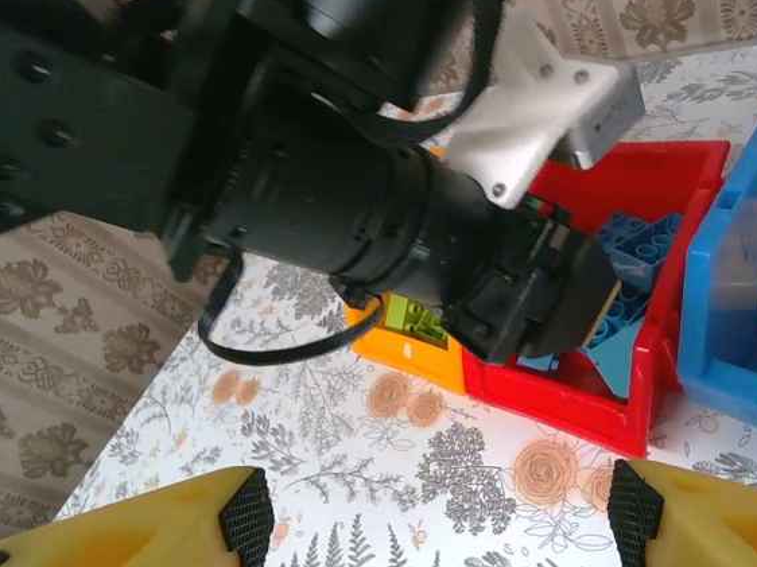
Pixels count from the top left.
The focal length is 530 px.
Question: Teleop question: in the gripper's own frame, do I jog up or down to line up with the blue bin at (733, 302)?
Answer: down

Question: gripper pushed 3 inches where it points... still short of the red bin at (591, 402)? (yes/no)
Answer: yes

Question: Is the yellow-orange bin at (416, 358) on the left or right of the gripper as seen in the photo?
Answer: left

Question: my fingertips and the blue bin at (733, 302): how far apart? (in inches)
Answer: 8.7 inches

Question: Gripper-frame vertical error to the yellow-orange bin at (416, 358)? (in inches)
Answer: 5.3 inches down

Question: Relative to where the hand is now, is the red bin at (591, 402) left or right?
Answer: right

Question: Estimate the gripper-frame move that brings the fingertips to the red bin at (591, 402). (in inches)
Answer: 3.4 inches right, 4.1 inches down, 6.4 inches forward

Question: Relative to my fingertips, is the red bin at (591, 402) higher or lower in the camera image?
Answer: higher

